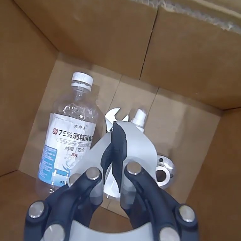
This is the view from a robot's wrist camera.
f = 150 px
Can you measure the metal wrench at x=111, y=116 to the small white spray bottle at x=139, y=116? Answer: 4.5 centimetres
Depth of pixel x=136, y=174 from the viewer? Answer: 8.2 centimetres
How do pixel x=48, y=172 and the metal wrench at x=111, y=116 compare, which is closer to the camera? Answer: pixel x=48, y=172
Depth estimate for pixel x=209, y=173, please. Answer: 21.4 centimetres
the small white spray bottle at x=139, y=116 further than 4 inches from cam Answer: yes
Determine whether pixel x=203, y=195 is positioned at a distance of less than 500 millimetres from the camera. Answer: yes
